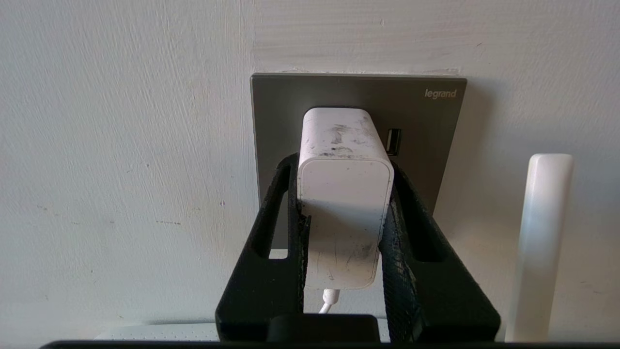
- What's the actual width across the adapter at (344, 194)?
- Roughly 28 mm.
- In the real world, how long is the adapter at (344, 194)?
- Roughly 70 mm.
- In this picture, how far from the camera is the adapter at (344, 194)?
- Roughly 98 mm.
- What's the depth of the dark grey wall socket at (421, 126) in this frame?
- Roughly 131 mm.
